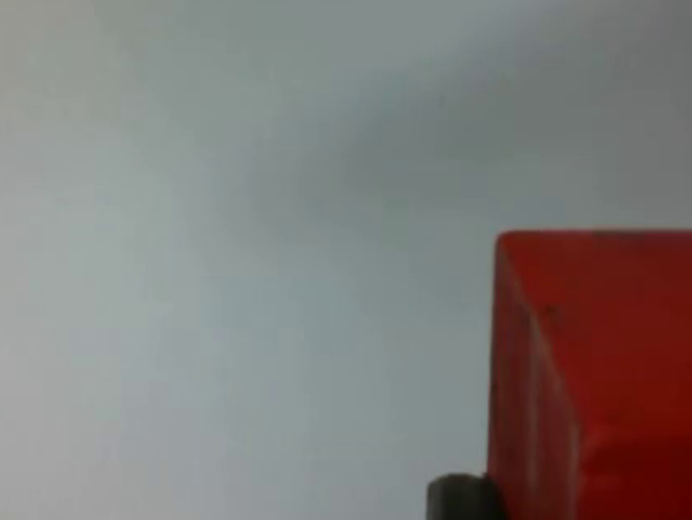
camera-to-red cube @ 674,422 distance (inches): 3.0
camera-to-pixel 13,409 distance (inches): 9.2
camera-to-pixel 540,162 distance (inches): 8.9
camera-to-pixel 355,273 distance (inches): 9.0
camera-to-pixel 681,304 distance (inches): 3.8
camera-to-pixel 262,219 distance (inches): 8.9
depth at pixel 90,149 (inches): 8.7
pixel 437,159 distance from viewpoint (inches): 8.8
